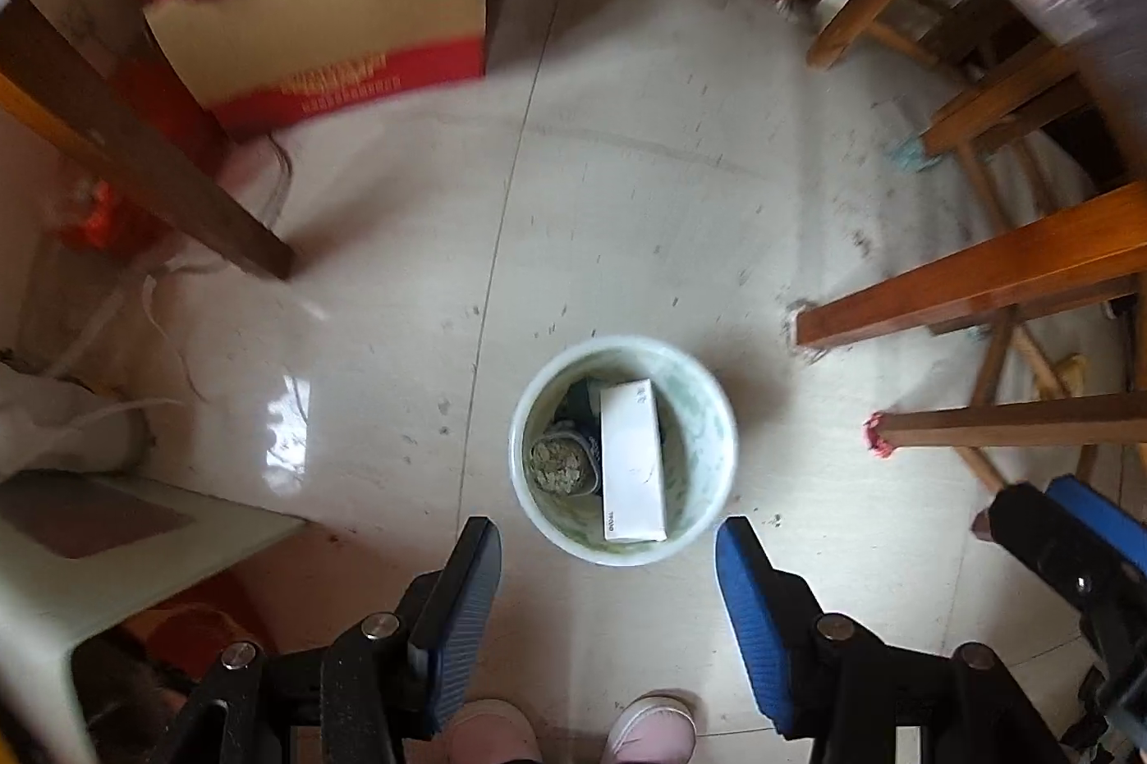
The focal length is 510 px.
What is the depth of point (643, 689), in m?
0.551
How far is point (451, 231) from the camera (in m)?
0.542
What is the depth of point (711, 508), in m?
0.397
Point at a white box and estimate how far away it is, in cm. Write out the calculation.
Pixel: (629, 413)
Edges: (601, 462), (660, 459)
Apparent size = sqrt((660 - 601)**2 + (462 - 459)**2) = 59 px
True size ~ 5.1 cm
Distance = focal length * true size / apparent size = 510 * 5.1 / 59 = 44.1 cm
